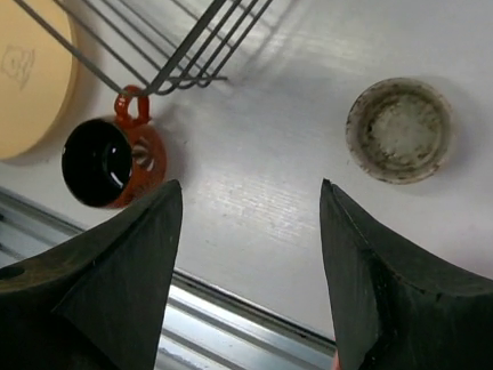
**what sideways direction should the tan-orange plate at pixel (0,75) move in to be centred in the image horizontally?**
Right

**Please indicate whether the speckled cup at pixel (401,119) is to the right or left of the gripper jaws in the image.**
Right

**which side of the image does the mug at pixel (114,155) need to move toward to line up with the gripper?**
Right

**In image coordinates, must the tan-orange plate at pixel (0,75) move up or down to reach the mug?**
Down

